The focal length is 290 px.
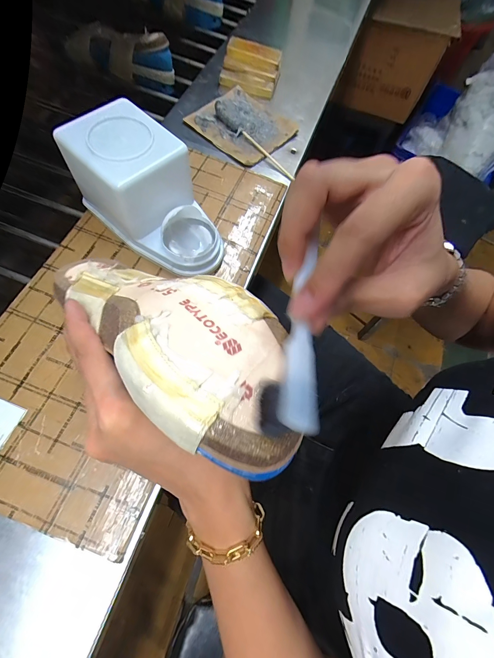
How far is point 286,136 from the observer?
0.494 m

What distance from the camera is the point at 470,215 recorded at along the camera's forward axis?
0.744 meters

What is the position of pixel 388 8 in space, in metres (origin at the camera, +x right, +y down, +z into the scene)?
(0.463, -1.051, 0.957)

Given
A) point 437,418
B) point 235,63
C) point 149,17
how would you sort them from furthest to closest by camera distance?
point 149,17 > point 235,63 > point 437,418

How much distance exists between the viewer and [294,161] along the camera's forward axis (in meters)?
0.476

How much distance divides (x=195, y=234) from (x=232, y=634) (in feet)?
1.212

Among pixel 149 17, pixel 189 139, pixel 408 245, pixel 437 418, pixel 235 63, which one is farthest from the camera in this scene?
pixel 149 17

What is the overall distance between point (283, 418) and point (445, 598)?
0.114 meters

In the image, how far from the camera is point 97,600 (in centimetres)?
24.8

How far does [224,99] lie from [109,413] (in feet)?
1.893

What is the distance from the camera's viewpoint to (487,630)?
0.114 metres

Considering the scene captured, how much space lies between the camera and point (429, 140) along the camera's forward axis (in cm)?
138.4

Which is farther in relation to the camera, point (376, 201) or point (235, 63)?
point (235, 63)

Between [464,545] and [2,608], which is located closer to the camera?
[464,545]

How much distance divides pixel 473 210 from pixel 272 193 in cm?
63.0

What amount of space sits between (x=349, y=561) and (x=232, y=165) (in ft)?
1.600

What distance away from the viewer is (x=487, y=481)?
0.500ft

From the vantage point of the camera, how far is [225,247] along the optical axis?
1.281ft

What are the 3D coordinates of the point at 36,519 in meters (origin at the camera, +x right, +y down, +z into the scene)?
(-0.187, 0.170, 0.259)

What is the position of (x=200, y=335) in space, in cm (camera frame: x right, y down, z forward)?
(-2.3, 0.3, 14.7)

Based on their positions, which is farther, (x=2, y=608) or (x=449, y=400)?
(x=2, y=608)

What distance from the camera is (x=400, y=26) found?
988 mm

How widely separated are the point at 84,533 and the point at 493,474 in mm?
312
